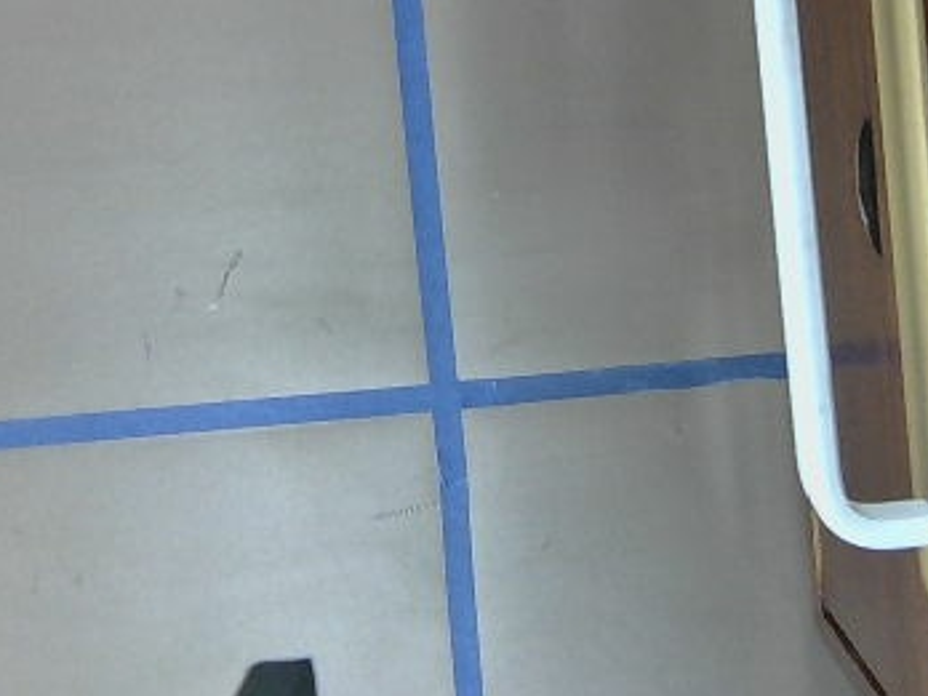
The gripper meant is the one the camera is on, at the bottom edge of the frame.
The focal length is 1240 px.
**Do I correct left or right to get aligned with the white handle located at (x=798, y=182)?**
right

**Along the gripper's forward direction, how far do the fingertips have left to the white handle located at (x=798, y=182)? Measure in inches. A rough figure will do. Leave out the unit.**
5

